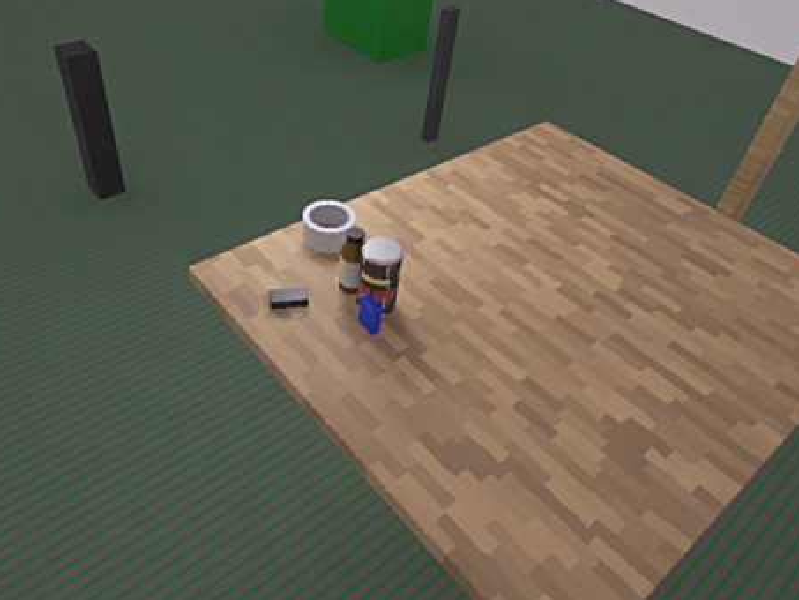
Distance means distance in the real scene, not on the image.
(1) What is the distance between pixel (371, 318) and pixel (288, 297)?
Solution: ~14.7 cm.
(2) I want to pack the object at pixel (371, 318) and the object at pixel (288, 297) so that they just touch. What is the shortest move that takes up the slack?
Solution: ~8.7 cm.
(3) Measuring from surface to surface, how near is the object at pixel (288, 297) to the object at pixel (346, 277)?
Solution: ~5.9 cm.
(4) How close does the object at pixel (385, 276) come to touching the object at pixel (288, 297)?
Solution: ~8.1 cm.
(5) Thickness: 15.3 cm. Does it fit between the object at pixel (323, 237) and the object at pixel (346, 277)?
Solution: No.
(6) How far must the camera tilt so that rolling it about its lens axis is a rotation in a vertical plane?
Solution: ~43°.
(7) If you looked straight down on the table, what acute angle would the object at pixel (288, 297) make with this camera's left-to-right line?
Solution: ~14°.
